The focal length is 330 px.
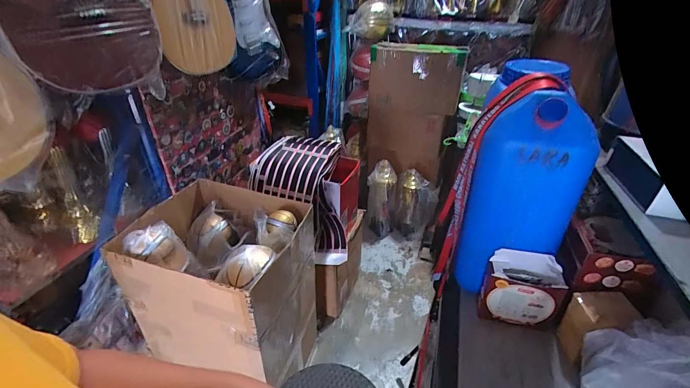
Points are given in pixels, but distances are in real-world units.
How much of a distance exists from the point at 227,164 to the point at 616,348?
142.0 centimetres

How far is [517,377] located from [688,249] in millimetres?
320

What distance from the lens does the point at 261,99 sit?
1.68m

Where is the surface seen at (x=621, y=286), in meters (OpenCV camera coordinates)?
(0.482, 0.161, 0.569)

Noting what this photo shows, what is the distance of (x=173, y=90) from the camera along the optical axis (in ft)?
4.28

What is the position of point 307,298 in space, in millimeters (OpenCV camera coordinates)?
(-167, 473, 1471)

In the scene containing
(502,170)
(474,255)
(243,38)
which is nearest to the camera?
(502,170)

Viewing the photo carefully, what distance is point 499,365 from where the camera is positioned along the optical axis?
586 millimetres

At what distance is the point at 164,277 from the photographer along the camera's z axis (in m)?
0.84

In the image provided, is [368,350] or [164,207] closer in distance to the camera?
[164,207]

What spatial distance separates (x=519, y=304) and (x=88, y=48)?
127.4cm

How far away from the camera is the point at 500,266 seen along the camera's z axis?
615 millimetres

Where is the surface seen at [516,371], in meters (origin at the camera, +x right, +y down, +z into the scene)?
(0.301, 0.312, 0.573)

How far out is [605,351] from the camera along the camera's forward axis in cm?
47.8

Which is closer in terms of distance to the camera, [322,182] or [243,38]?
[322,182]

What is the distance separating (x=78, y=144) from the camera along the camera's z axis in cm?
115.6

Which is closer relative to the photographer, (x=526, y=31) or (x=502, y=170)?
(x=502, y=170)

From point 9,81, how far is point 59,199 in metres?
0.46

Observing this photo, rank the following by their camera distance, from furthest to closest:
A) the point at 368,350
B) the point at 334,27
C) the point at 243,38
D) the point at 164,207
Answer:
the point at 334,27 > the point at 243,38 > the point at 368,350 > the point at 164,207

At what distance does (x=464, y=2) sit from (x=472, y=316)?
2.30 metres

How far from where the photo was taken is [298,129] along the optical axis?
2593 mm

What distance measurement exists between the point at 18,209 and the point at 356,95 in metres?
1.79

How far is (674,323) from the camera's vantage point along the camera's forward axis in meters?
0.50
